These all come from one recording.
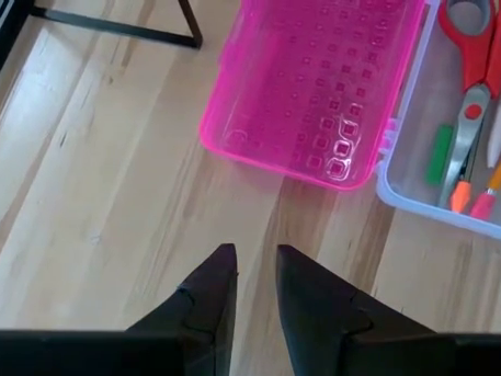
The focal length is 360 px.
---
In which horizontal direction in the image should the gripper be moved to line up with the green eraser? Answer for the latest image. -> right
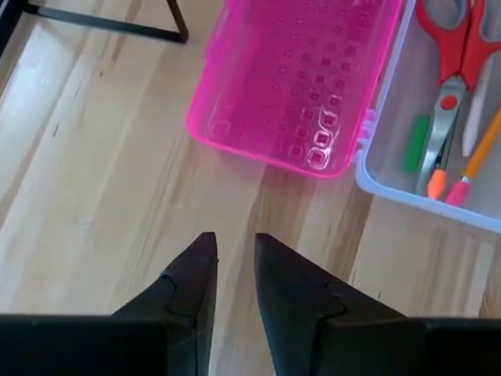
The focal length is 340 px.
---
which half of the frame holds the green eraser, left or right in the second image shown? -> right
